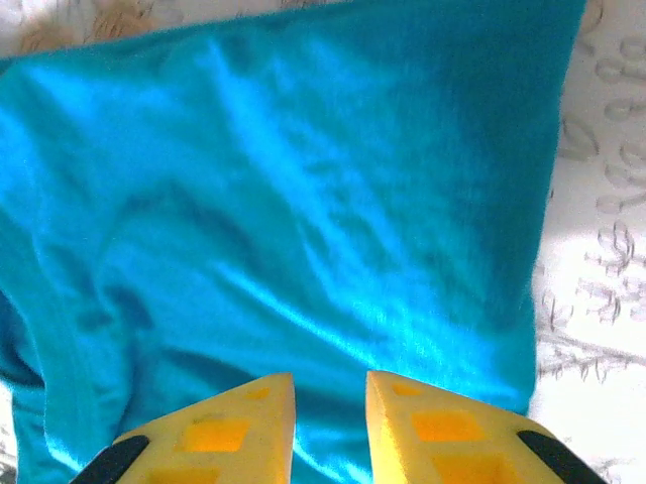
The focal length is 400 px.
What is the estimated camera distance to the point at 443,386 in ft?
0.389

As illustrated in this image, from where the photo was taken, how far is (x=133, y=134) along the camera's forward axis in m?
0.116

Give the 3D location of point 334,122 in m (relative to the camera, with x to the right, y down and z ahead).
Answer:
(0.002, -0.028, 0.093)

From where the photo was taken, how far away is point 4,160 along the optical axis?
134 mm

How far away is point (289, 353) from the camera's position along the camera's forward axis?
0.465 ft

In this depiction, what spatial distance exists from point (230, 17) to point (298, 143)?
4.8 centimetres

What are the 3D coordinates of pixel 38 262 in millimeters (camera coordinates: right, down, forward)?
(-111, 8, 151)

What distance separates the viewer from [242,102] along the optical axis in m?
0.099

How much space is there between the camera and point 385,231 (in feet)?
0.339

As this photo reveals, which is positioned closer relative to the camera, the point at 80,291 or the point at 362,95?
the point at 362,95

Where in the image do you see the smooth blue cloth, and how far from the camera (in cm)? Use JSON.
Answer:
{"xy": [303, 202], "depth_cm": 11.0}

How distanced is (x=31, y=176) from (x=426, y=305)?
136mm

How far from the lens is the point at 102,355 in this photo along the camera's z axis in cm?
15.9

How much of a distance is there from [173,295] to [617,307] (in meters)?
0.141

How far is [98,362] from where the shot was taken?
160mm

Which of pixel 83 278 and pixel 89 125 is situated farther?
pixel 83 278

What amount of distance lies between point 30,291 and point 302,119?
0.464 ft
